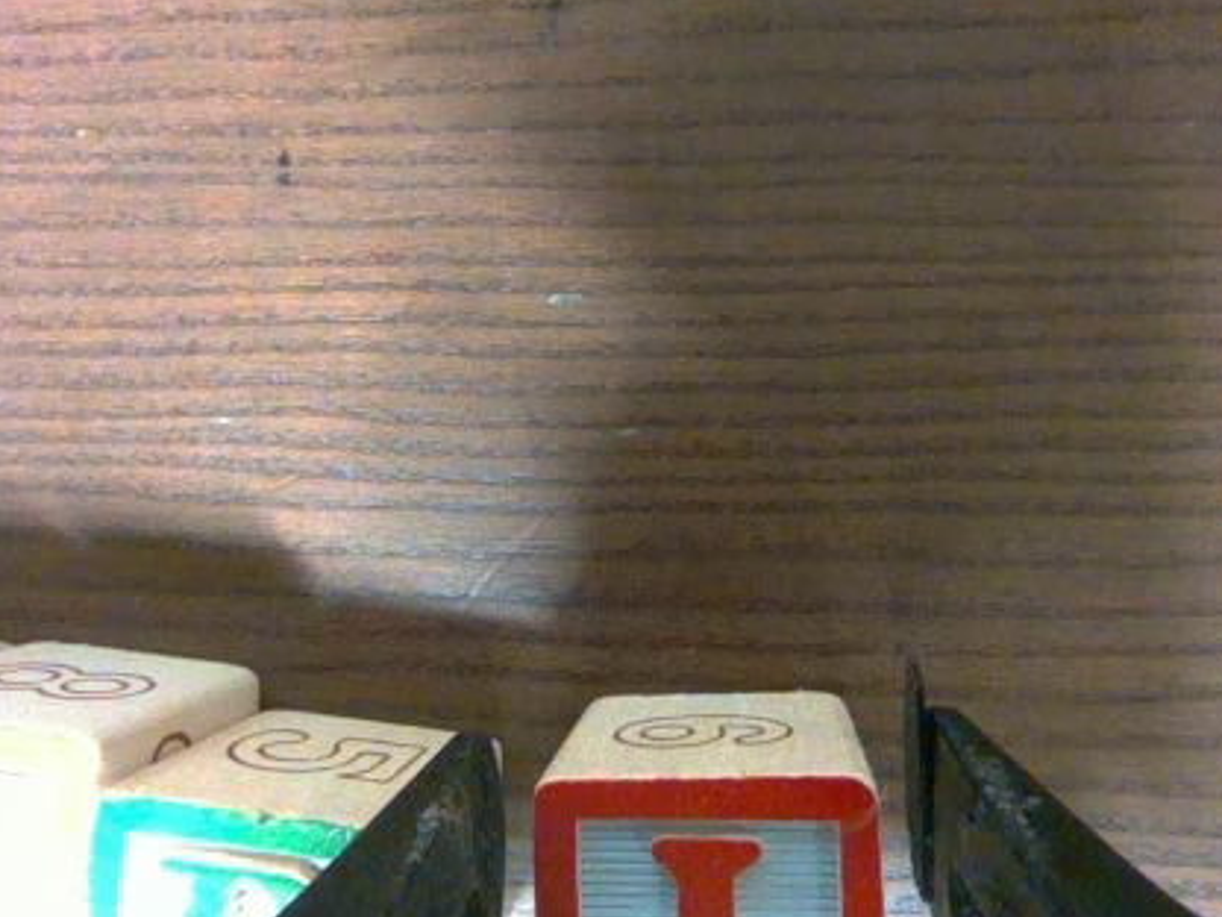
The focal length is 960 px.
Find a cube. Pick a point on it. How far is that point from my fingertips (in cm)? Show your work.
Where the fingertips would meet: at (688, 814), depth ≈ 9.5 cm
Cube: at (709, 833), depth ≈ 8.1 cm
Forward = object depth - fingertip depth = 8.1 - 9.5 = -1.4 cm
Right of the fingertips ≈ 0.2 cm
Down from the fingertips ≈ -0.4 cm
Straight-line distance = √(forward² + right² + down²) = √((-1.4)² + 0.2² + (-0.4)²) = 1.5 cm
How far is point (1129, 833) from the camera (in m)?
0.108
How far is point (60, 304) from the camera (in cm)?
11.8
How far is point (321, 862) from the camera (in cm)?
8.4
